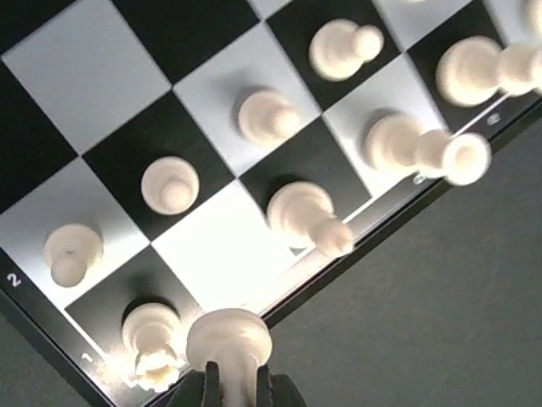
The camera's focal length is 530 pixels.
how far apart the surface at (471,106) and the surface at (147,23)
0.104 metres
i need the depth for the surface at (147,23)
0.140 metres
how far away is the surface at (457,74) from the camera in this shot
0.162 metres
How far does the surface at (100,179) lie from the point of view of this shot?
0.143 metres
